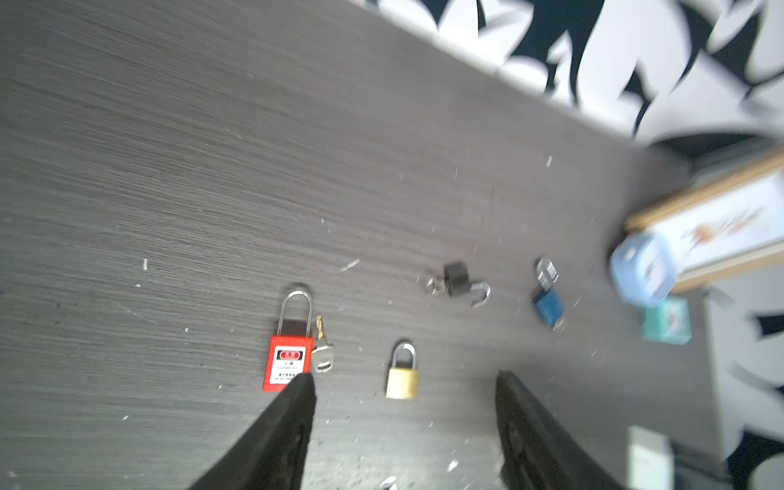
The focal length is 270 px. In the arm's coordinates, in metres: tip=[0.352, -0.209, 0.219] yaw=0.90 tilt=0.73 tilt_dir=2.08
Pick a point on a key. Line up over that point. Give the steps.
Key: at (322, 356)
Going straight down, the gripper lands at: (333, 325)
Offset right in the picture: about -0.010 m
Offset up in the picture: about -0.029 m
Picture right, in the arm's axes = (cos(yaw), sin(yaw)) = (cos(0.90), sin(0.90)) = (0.622, 0.783)
Picture up, in the arm's axes = (-sin(yaw), cos(yaw)) = (-0.783, 0.622)
Move = offset right * picture right + offset up * picture up = -0.010 * (0.622, 0.783) + (-0.029) * (-0.783, 0.622) = (0.016, -0.026) m
New position = tip + move = (0.352, -0.209) + (0.016, -0.026) = (0.368, -0.235) m
Length of the move = sqrt(0.016^2 + (-0.026)^2) = 0.031 m
Already lined up (within 0.02 m)? 0.031 >= 0.02, so no
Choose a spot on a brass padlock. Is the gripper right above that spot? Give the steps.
Brass padlock: at (404, 378)
Going straight down, the gripper lands at: (333, 325)
Offset right in the picture: about 0.077 m
Offset up in the picture: about -0.055 m
Picture right, in the arm's axes = (cos(yaw), sin(yaw)) = (cos(0.90), sin(0.90)) = (0.622, 0.783)
Picture up, in the arm's axes = (-sin(yaw), cos(yaw)) = (-0.783, 0.622)
Move = offset right * picture right + offset up * picture up = 0.077 * (0.622, 0.783) + (-0.055) * (-0.783, 0.622) = (0.091, 0.026) m
New position = tip + move = (0.352, -0.209) + (0.091, 0.026) = (0.443, -0.183) m
Length of the move = sqrt(0.091^2 + 0.026^2) = 0.095 m
Lined up (within 0.02 m)? 0.095 >= 0.02, so no
